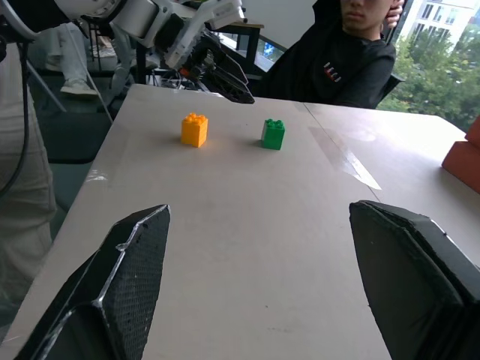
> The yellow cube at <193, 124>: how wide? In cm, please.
3.8
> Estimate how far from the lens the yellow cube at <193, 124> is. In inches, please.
16.5
